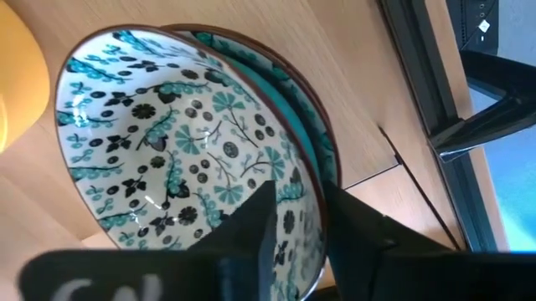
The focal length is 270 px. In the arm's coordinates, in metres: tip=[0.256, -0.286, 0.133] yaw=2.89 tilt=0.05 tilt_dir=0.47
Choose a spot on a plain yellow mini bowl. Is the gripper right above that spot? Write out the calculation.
Plain yellow mini bowl: at (25, 84)
Going straight down, the gripper lands at: (292, 192)
Offset right in the picture ~ -0.157 m
Offset up in the picture ~ 0.032 m
Picture right, in the arm's axes = (cos(yaw), sin(yaw)) = (cos(2.89), sin(2.89)) = (-0.969, 0.249)
Picture up, in the arm's axes = (-sin(yaw), cos(yaw)) = (-0.249, -0.969)
Move = offset right * picture right + offset up * picture up = -0.157 * (-0.969, 0.249) + 0.032 * (-0.249, -0.969) = (0.144, -0.070) m
New position = tip + move = (0.256, -0.286) + (0.144, -0.070) = (0.400, -0.356) m
Distance to move = sqrt(0.144**2 + (-0.070)**2) = 0.160 m
Lined up (within 0.02 m)? 0.160 >= 0.02, so no
